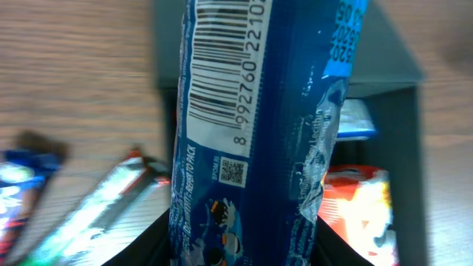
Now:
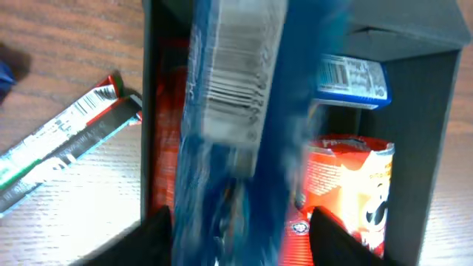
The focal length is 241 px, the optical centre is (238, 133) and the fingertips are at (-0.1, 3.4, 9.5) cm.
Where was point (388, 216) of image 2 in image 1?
[396, 237]
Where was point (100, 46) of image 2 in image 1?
[123, 126]
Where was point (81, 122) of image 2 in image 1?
[114, 192]
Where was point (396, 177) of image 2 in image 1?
[396, 198]
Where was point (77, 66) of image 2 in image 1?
[107, 146]
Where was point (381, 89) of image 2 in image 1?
[363, 123]
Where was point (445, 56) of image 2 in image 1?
[406, 93]
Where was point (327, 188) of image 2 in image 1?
[333, 219]
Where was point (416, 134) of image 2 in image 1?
[403, 158]
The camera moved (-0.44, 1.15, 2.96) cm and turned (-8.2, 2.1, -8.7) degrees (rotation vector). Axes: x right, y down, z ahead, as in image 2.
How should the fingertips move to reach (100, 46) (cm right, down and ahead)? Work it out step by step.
Same point in image 1: (123, 126)
Lens distortion: small
Without the rotation = (123, 126) rotated by (8.2, -2.1, 8.7) degrees = (115, 72)
Disparity in y = 72 - 46 = 26 px
Pixels from centre = 72 - 133 = -61 px
Depth = (focal length · move down - pixels from centre · move ahead) / disparity = (241 · 1.15 - (-61) · 2.96) / 26 = (277.15 - (-180.56)) / 26 = 457.71 / 26 = 17.6 cm
Right of the camera = (x - centre x) · depth / focal length = (100 - 238) · 17.6 / 241 = -10.1 cm
Down from the camera = (y - centre y) · depth / focal length = (46 - 133) · 17.6 / 241 = -6.4 cm
Offset = (right, down, depth) - fingertips = (-10.1, -6.4, 17.6) - (-0.1, 3.4, 9.5) = (-10.0, -9.8, 8.1) cm
Between the fingers? no
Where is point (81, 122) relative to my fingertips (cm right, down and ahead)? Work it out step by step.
Same point in image 1: (114, 192)
Lens distortion: small
Without the rotation = (114, 192) rotated by (8.2, -2.1, 8.7) degrees = (100, 137)
Disparity in x = 100 - 81 = 19 px
Pixels from centre = 100 - 238 = -138 px
Depth = (focal length · move right - pixels from centre · move ahead) / disparity = (241 · (-0.44) - (-138) · 2.96) / 19 = (-106.04 - (-408.48)) / 19 = 302.44 / 19 = 15.9 cm
Right of the camera = (x - centre x) · depth / focal length = (81 - 238) · 15.9 / 241 = -10.4 cm
Down from the camera = (y - centre y) · depth / focal length = (122 - 133) · 15.9 / 241 = -0.7 cm
Offset = (right, down, depth) - fingertips = (-10.4, -0.7, 15.9) - (-0.1, 3.4, 9.5) = (-10.3, -4.1, 6.4) cm
Between the fingers? no
